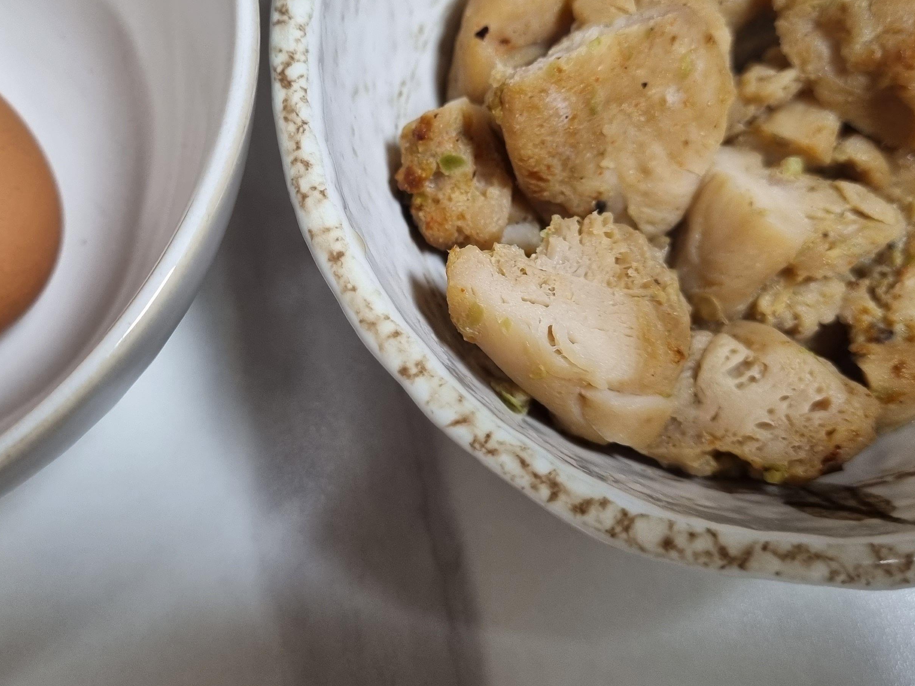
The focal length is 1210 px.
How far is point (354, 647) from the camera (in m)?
0.182
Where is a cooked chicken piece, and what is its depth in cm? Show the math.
Position in the image: (580, 325)
Endpoints: (460, 248), (672, 392)
Size in pixels = sqrt((672 - 460)^2 + (392 - 248)^2) = 256 px
Real size ≈ 3.2 cm
Distance from the camera = focal length * real size / size in pixels = 1210 * 3.2 / 256 = 15.1 cm
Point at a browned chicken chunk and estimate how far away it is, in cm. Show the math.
Position in the image: (621, 112)
Endpoints: (520, 186), (728, 35)
Size in pixels = sqrt((728 - 520)^2 + (186 - 35)^2) = 257 px
Real size ≈ 3.4 cm
Distance from the camera = focal length * real size / size in pixels = 1210 * 3.4 / 257 = 16.0 cm
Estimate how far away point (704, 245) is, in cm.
16.6
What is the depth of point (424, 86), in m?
0.184
